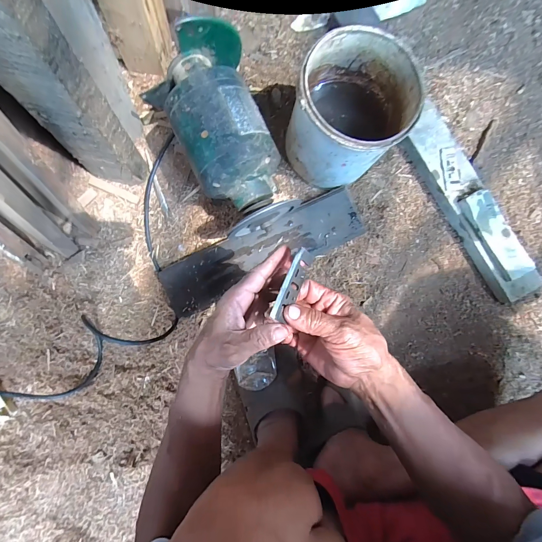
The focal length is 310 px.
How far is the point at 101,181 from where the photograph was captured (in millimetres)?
579

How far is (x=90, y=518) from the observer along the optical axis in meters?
0.547

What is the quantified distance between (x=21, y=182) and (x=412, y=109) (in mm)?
552

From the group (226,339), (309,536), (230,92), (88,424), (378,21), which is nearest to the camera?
(309,536)

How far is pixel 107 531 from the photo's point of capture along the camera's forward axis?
1.805 ft

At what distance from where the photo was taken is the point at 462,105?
0.634 metres

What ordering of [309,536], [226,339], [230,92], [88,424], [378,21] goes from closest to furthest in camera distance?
[309,536], [226,339], [230,92], [88,424], [378,21]

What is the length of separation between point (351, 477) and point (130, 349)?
43.8 centimetres

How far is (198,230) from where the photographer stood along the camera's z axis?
0.585 m

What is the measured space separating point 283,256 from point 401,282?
1.173 ft

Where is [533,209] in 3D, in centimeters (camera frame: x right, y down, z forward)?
(53.4, -12.6, 62.3)

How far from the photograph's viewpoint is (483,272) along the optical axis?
59.7cm

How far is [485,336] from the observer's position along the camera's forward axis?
0.598m

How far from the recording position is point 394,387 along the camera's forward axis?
0.319m

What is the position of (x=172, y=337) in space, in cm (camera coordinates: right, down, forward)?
(-18.3, 12.3, 57.2)

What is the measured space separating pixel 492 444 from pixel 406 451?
182mm

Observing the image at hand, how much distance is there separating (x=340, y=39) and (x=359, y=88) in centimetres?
10.5

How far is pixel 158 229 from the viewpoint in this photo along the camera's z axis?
23.01 inches

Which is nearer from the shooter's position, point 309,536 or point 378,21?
point 309,536

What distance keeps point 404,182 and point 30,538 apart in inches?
36.82

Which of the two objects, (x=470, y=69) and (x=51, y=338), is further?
(x=470, y=69)

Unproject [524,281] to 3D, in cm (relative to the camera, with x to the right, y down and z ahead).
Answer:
(47.3, 2.0, 57.2)
